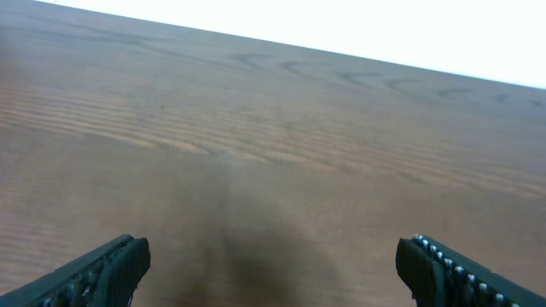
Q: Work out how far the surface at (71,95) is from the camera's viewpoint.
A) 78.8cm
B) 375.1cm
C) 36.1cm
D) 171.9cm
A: C
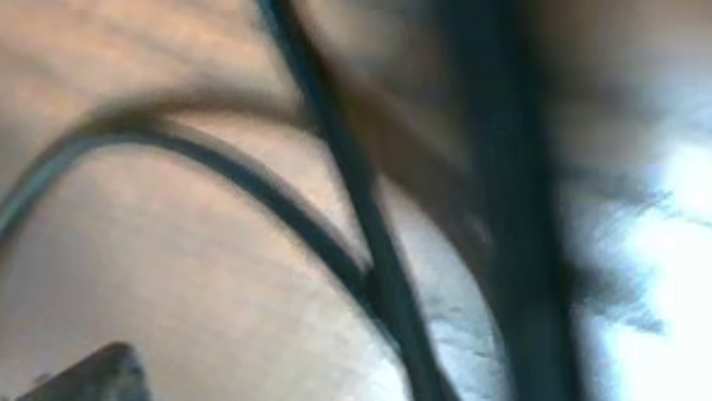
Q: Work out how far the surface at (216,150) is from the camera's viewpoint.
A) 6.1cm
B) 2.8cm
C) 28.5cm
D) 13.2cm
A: D
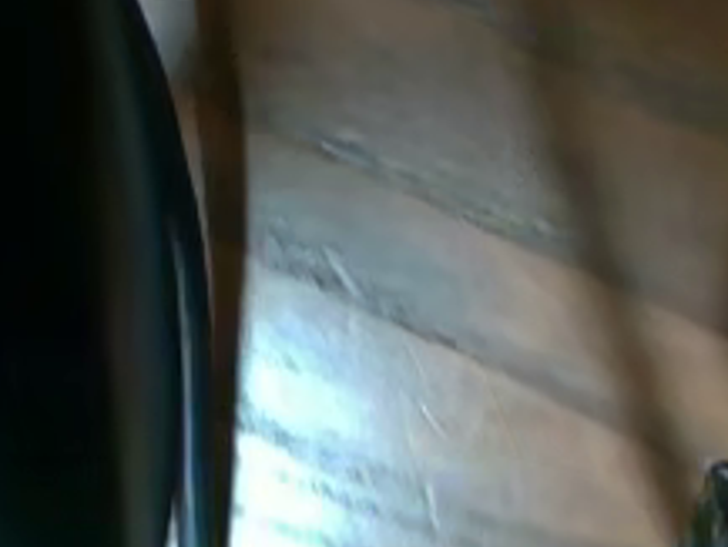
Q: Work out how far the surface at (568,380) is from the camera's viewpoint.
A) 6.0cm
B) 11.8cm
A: B
